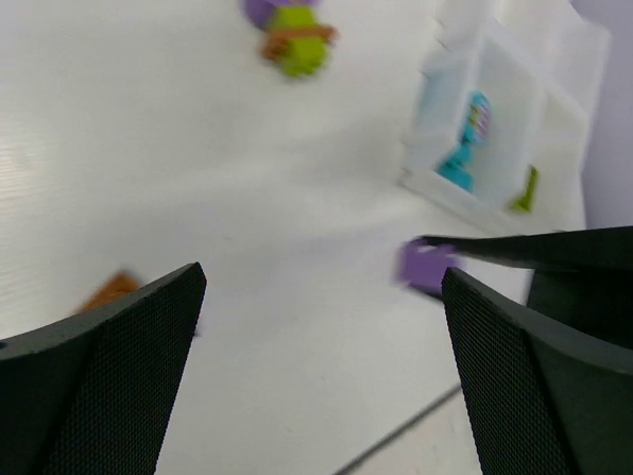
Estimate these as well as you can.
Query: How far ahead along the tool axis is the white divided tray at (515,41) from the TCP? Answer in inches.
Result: 14.4 inches.
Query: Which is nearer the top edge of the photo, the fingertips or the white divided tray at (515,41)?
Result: The white divided tray at (515,41).
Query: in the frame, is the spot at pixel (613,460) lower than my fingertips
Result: Yes.
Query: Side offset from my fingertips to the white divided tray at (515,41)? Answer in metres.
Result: Right 0.196 metres.
